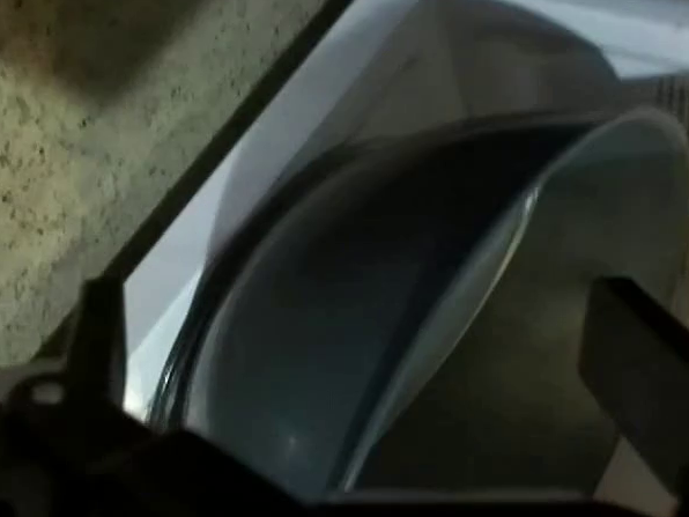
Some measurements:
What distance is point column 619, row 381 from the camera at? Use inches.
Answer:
Point column 619, row 381 appears at a camera distance of 6.2 in.
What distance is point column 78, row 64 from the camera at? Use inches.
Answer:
Point column 78, row 64 appears at a camera distance of 12.8 in.
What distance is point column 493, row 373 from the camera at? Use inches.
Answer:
Point column 493, row 373 appears at a camera distance of 19.4 in.
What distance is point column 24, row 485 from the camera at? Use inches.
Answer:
Point column 24, row 485 appears at a camera distance of 4.3 in.
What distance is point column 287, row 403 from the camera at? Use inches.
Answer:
Point column 287, row 403 appears at a camera distance of 11.3 in.
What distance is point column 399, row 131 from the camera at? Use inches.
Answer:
Point column 399, row 131 appears at a camera distance of 17.0 in.
